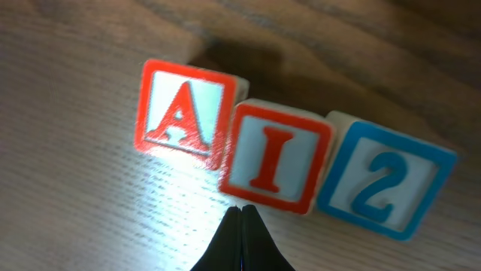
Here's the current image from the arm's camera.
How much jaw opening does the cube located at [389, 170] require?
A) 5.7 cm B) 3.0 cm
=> B
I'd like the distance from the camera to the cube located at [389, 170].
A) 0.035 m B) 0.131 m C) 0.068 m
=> C
